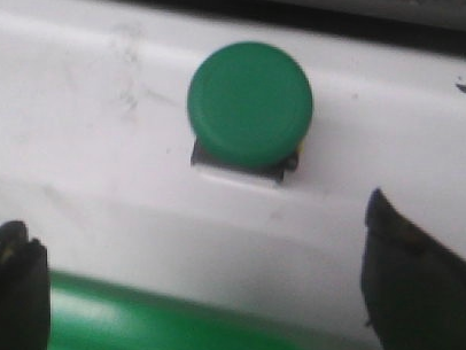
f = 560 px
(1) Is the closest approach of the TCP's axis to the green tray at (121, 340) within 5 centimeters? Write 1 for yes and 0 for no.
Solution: 0
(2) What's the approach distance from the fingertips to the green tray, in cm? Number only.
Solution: 5.2
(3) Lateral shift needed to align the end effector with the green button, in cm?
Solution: right: 1.5
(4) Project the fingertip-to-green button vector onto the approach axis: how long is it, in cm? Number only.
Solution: 6.2
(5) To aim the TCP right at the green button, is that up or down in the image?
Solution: up
